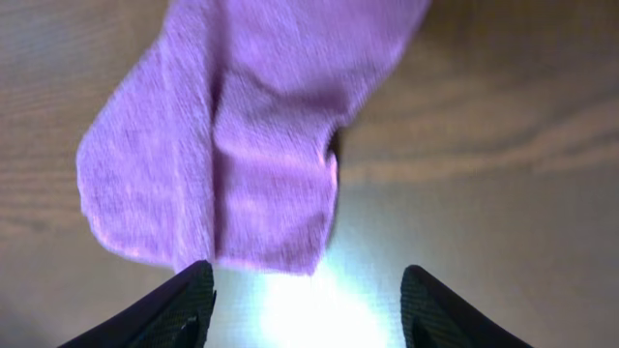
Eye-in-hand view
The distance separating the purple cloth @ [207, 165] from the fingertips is 14.9 centimeters.
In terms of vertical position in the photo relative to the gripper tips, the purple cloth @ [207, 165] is further up.
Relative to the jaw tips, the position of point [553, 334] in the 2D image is lower.
